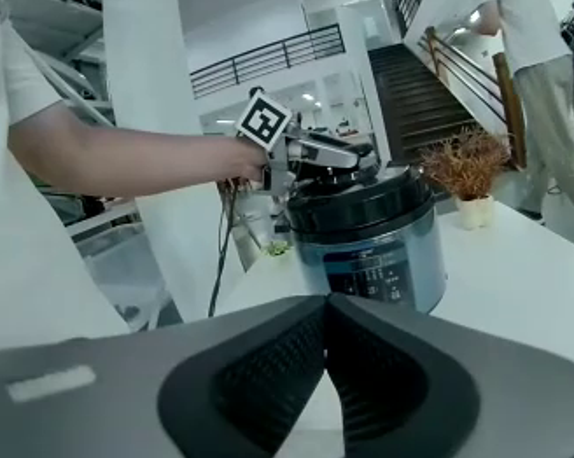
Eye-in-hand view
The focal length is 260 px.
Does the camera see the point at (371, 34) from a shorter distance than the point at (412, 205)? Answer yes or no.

No

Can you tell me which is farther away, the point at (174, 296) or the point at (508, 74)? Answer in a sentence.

The point at (508, 74) is the more distant one.

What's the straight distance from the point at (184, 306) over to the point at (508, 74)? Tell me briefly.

Close to 322.9 centimeters.

